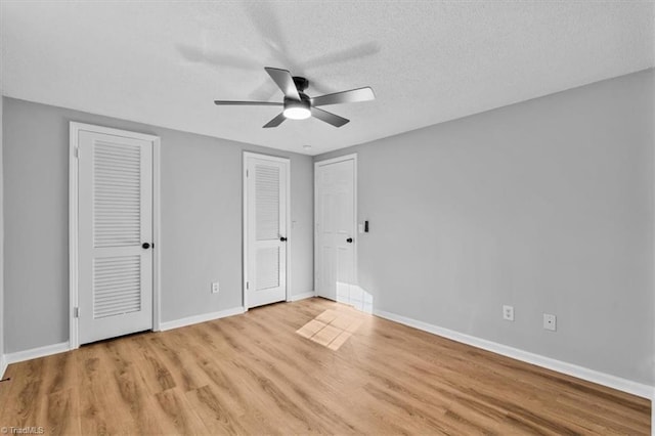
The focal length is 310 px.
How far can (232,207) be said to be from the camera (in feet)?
13.7

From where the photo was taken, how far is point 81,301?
3061mm

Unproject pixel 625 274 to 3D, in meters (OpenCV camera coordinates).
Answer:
(2.24, 0.43, 2.31)

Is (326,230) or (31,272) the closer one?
(31,272)

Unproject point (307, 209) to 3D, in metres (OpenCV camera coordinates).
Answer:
(-0.33, -0.14, 5.04)

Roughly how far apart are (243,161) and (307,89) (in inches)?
77.9

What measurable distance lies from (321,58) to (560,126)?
2.10 m

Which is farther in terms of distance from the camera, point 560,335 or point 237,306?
point 237,306

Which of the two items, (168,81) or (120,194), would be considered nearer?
(168,81)

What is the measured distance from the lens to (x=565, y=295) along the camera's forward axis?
258 centimetres

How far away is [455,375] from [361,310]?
1831 millimetres

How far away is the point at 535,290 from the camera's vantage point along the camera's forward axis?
274cm

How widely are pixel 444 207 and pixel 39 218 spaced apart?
402cm

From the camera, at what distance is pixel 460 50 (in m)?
2.00

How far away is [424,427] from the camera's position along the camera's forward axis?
1918mm

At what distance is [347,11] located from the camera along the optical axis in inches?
64.1

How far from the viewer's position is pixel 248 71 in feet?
7.39

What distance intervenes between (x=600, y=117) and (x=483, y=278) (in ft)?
5.45

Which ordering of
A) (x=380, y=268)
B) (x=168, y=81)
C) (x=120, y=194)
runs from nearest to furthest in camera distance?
(x=168, y=81) < (x=120, y=194) < (x=380, y=268)

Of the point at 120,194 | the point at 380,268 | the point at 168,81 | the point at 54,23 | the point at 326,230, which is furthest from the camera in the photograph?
the point at 326,230

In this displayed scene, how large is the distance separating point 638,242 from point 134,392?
3889 millimetres

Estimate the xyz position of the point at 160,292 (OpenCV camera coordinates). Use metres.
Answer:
(-1.93, 0.86, 3.54)

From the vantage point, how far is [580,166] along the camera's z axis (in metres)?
2.50
